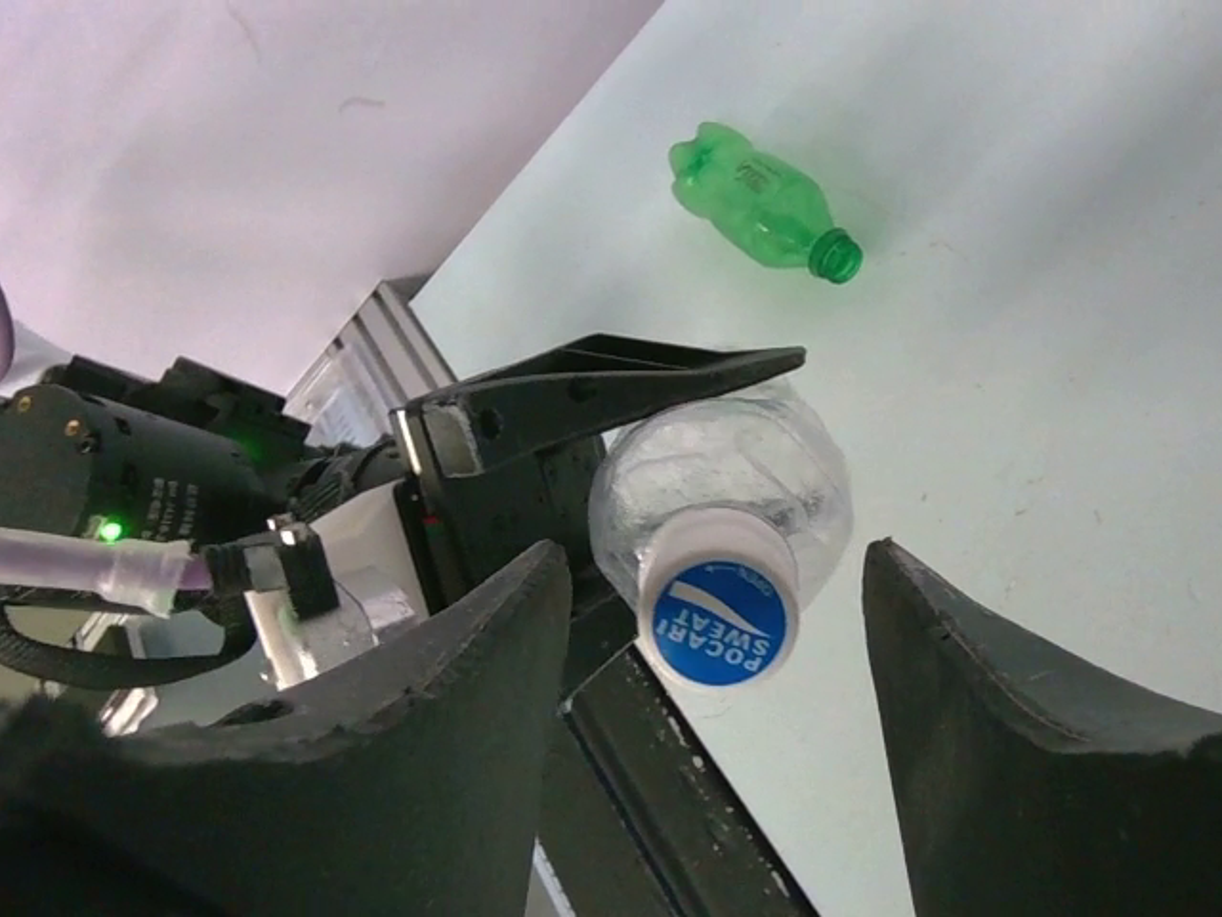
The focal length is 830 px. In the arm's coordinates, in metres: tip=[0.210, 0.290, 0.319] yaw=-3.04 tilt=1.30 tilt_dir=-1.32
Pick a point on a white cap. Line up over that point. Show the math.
White cap: at (718, 597)
Going straight down, the gripper lands at: (713, 558)
Error right in the picture: about 0.002 m
Error up in the picture: about -0.007 m
Picture right, in the arm's axes = (cos(yaw), sin(yaw)) = (cos(-3.04), sin(-3.04)) = (-0.995, -0.101)
Picture up, in the arm's axes = (-sin(yaw), cos(yaw)) = (0.101, -0.995)
Move = error right * picture right + error up * picture up = 0.002 * (-0.995, -0.101) + (-0.007) * (0.101, -0.995) = (-0.003, 0.007) m
Target = tip + move = (0.210, 0.290) + (-0.003, 0.007) = (0.207, 0.297) m
Distance to move = sqrt((-0.003)^2 + 0.007^2) = 0.008 m
Lined up before moving (within 0.02 m)? 0.008 < 0.02, so yes
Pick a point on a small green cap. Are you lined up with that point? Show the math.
Small green cap: at (837, 253)
Going straight down, the gripper lands at: (713, 558)
Error right in the picture: about -0.065 m (as if seen from straight overhead; perspective puts the point's pixel right of the landing spot)
Error up in the picture: about 0.255 m
Picture right, in the arm's axes = (cos(yaw), sin(yaw)) = (cos(-3.04), sin(-3.04)) = (-0.995, -0.101)
Picture up, in the arm's axes = (-sin(yaw), cos(yaw)) = (0.101, -0.995)
Move = error right * picture right + error up * picture up = -0.065 * (-0.995, -0.101) + 0.255 * (0.101, -0.995) = (0.090, -0.247) m
Target = tip + move = (0.210, 0.290) + (0.090, -0.247) = (0.300, 0.043) m
Distance to move = sqrt(0.090^2 + (-0.247)^2) = 0.263 m
Lined up (within 0.02 m)? 0.263 >= 0.02, so no
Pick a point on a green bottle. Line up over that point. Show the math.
Green bottle: at (741, 190)
Going straight down, the gripper lands at: (713, 558)
Error right in the picture: about -0.116 m (as if seen from straight overhead; perspective puts the point's pixel right of the landing spot)
Error up in the picture: about 0.304 m
Picture right, in the arm's axes = (cos(yaw), sin(yaw)) = (cos(-3.04), sin(-3.04)) = (-0.995, -0.101)
Picture up, in the arm's axes = (-sin(yaw), cos(yaw)) = (0.101, -0.995)
Move = error right * picture right + error up * picture up = -0.116 * (-0.995, -0.101) + 0.304 * (0.101, -0.995) = (0.146, -0.291) m
Target = tip + move = (0.210, 0.290) + (0.146, -0.291) = (0.356, -0.001) m
Distance to move = sqrt(0.146^2 + (-0.291)^2) = 0.326 m
Lined up before moving (within 0.02 m)? 0.326 >= 0.02, so no
